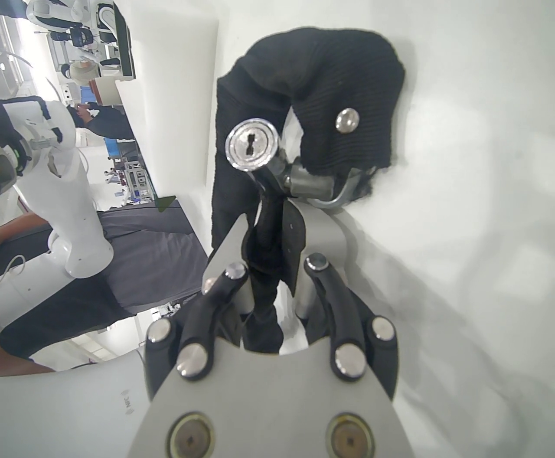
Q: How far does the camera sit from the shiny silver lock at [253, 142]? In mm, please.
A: 90mm
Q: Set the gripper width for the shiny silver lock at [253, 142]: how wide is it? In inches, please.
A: 0.9in
